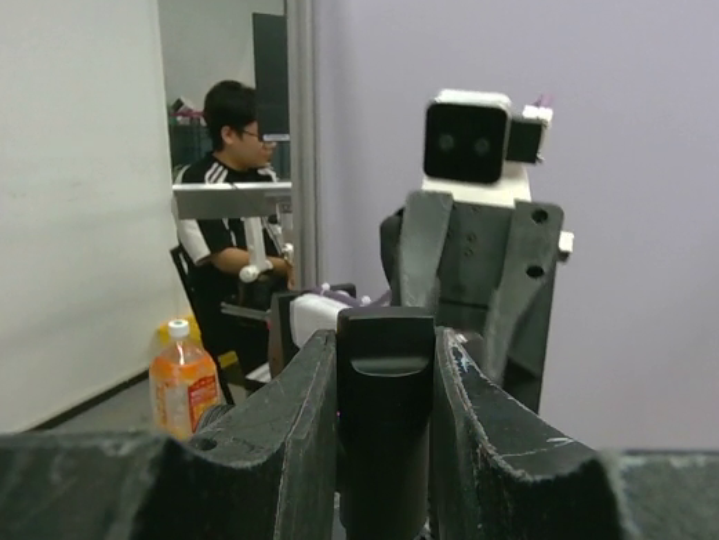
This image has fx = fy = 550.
Operator: In this image, which is closer: pixel (449, 229) or pixel (298, 334)?
Robot: pixel (449, 229)
Operator: the depth at pixel (117, 293)? Roughly is fine.
Robot: 2.66 m, roughly.
Operator: Could you check if pixel (696, 115) is closer to the camera than 1 m?
Robot: Yes
Operator: Which of pixel (31, 236) and pixel (257, 452) is the camera farther from?
Robot: My answer is pixel (31, 236).
Operator: Where along the depth axis is pixel (229, 271), counting from the camera? Roughly is fine.
Robot: Close to 1.67 m.
Operator: What's the spatial distance between pixel (298, 334) and pixel (31, 236)? Roughly is fine.
Robot: About 2.12 m.
